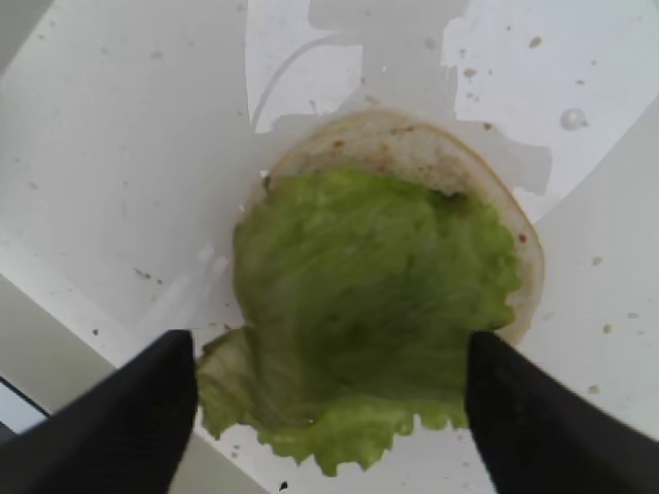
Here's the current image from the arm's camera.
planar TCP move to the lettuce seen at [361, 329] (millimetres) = 7 to the right, then 7 up
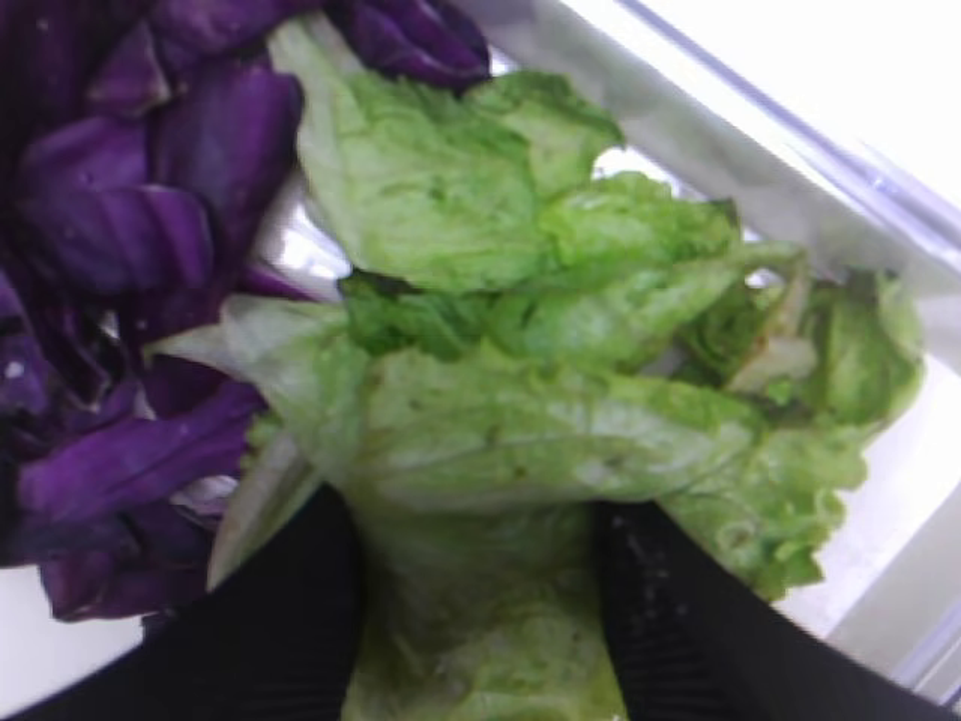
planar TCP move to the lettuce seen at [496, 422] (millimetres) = 1 to the right, then 32 up
